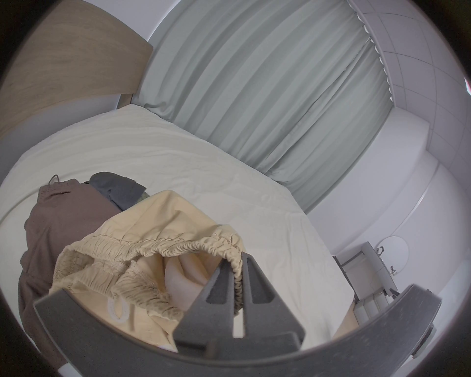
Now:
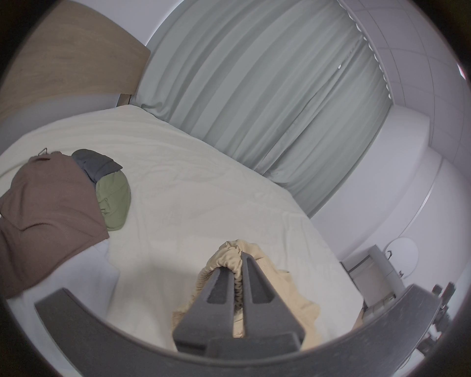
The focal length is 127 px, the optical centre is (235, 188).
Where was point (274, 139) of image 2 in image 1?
[277, 140]
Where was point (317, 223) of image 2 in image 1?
[314, 219]
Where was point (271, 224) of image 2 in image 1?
[277, 227]
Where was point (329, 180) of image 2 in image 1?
[327, 178]
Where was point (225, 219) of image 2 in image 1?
[241, 227]
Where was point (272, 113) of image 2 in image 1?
[277, 114]
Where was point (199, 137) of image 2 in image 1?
[204, 137]
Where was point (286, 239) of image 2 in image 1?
[290, 241]
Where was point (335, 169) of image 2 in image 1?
[333, 169]
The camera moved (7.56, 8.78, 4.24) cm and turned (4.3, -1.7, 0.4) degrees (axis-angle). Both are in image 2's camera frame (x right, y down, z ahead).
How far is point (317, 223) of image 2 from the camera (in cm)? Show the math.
In image 1: (314, 219)
Lens distortion: too large to triangulate
Depth by eye ≈ 181.6 cm
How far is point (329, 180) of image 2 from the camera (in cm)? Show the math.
In image 1: (327, 178)
Lens distortion: too large to triangulate
Depth by eye ≈ 159.6 cm
